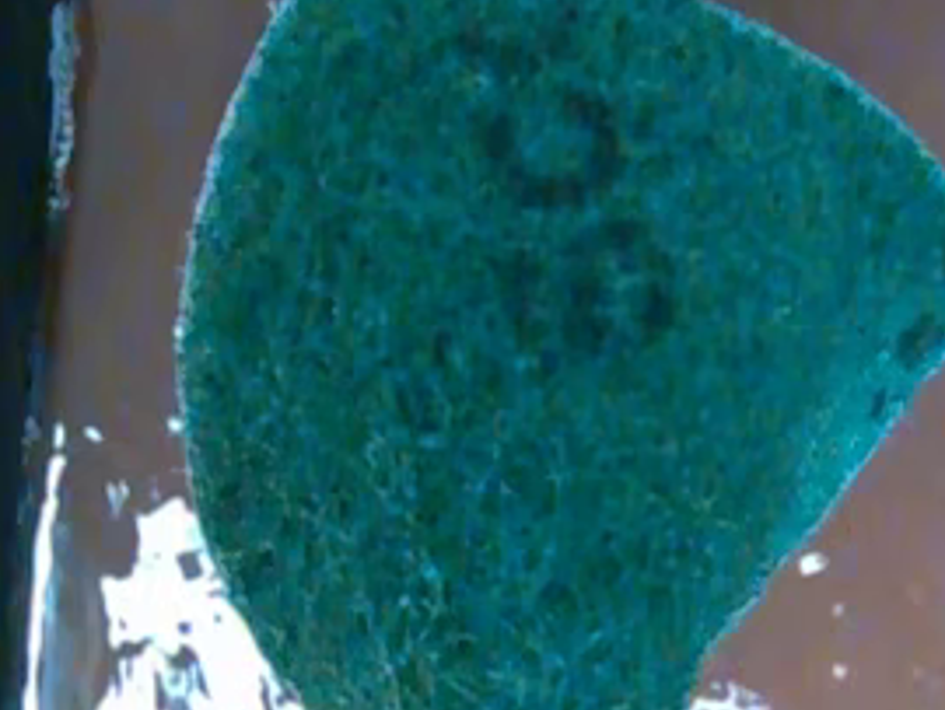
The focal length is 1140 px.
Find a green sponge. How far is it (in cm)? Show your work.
Location: (596, 267)
Edge pixels: (190, 257), (746, 601)
Apparent span = sqrt((746 - 190)^2 + (601 - 257)^2) = 654 px
Physical span ≈ 4.9 cm
Depth = focal length * physical span / apparent span = 1140 * 4.9 / 654 = 8.5 cm
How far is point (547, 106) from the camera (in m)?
0.082
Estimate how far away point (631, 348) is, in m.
0.081
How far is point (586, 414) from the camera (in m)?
0.081
